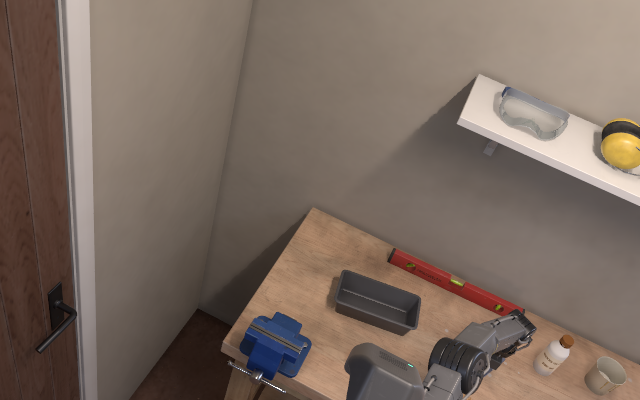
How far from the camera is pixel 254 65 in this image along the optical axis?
178.0 centimetres

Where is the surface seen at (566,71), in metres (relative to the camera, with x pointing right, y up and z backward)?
(0.600, 0.313, -1.440)

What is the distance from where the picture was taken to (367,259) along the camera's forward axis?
1.904 m

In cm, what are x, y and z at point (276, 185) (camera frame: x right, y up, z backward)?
(-14.9, 5.0, -203.2)

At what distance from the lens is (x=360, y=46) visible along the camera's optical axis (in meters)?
1.611

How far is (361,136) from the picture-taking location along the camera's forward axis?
5.842ft

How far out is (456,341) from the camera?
4.136 ft

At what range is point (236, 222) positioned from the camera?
222.2 centimetres

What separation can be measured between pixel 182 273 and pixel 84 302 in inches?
28.34

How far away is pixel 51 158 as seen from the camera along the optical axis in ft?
3.614

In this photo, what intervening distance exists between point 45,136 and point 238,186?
3.519ft

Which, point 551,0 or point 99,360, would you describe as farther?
point 99,360

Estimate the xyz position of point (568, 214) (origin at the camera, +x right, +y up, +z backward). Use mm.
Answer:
(699, -41, -1665)

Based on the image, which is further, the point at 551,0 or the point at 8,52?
the point at 551,0

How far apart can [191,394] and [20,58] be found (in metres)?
1.763

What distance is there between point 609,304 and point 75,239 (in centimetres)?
151.3

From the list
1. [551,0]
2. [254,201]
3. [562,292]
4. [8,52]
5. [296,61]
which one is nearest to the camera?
[8,52]

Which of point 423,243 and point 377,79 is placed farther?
point 423,243

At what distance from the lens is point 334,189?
1.942 metres

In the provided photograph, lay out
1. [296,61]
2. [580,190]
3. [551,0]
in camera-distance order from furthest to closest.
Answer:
[296,61]
[580,190]
[551,0]

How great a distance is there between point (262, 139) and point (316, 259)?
0.432m

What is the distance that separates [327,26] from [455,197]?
0.627m

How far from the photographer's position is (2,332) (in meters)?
1.215
